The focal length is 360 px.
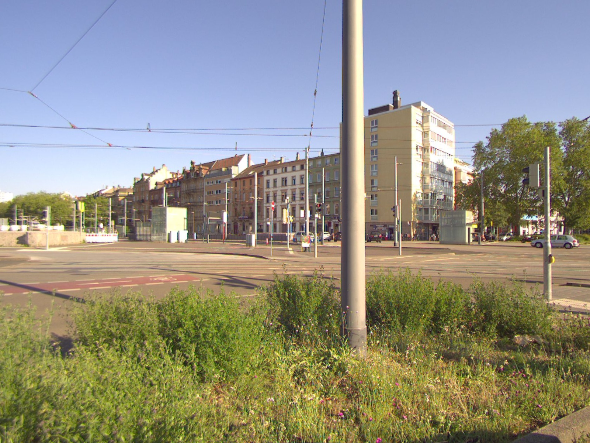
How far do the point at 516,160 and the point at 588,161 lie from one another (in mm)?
10234

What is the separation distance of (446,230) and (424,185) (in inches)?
810

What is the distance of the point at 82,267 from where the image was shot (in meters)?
14.3

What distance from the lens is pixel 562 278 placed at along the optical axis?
11.3m

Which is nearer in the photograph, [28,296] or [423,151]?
[28,296]

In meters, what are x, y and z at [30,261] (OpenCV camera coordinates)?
(-12.02, 1.77, 16.92)

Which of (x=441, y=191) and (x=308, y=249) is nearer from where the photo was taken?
(x=308, y=249)

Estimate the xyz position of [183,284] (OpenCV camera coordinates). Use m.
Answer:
(-3.07, 1.67, 10.15)

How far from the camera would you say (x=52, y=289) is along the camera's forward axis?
907cm

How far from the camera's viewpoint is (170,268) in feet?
46.3

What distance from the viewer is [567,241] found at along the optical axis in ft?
118

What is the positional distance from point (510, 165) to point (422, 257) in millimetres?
48316

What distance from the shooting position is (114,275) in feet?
38.7

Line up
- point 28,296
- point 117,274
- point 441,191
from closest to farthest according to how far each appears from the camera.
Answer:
point 28,296 → point 117,274 → point 441,191

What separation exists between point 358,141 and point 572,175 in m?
73.6

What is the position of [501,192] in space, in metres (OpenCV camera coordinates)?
(36.78, -4.97, 63.58)

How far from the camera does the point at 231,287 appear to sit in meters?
9.85

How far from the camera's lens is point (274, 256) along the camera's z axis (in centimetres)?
2017

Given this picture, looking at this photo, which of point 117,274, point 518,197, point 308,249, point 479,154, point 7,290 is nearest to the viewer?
point 7,290

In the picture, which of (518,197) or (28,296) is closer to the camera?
(28,296)

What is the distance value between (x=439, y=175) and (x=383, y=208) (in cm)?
1354

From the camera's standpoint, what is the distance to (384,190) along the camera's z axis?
66.2 meters

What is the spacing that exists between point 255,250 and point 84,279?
14488 mm
